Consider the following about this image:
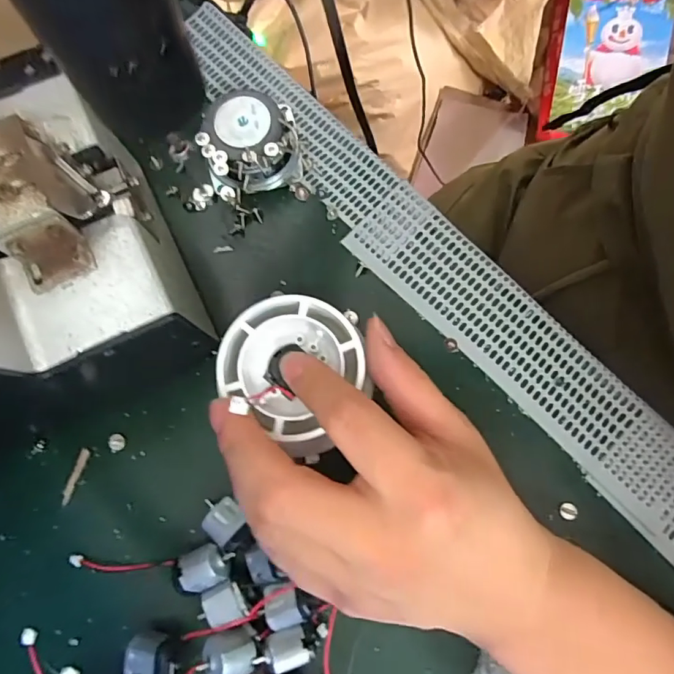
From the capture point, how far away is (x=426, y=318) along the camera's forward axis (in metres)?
0.27

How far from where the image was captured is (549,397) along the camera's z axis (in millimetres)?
254

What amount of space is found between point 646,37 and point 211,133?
87.0cm

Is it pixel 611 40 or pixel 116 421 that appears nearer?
pixel 116 421

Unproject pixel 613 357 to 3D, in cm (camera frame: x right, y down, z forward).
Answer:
(17.3, 1.2, 28.8)

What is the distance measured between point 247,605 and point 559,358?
0.20 m

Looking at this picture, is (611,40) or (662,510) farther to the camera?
(611,40)

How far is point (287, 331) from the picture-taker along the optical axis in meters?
0.19

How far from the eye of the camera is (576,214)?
0.30 m

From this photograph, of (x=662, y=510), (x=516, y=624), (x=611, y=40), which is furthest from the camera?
(x=611, y=40)

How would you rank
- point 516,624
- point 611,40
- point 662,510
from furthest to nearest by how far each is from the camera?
1. point 611,40
2. point 662,510
3. point 516,624

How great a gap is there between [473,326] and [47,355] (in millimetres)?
202

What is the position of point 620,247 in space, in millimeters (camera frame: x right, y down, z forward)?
(173, -55, 278)

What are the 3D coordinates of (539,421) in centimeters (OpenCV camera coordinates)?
(11.0, 4.5, 25.3)

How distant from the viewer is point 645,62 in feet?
2.52

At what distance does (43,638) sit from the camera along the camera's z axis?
0.24 m

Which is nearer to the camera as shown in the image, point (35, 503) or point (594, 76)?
point (35, 503)

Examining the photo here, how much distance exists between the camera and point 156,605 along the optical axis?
9.62 inches

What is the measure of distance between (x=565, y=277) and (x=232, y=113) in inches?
8.95

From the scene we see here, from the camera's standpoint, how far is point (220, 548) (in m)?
0.23

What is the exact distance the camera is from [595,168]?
11.92 inches

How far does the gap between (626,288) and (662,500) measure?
0.393 ft

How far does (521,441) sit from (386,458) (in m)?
0.14
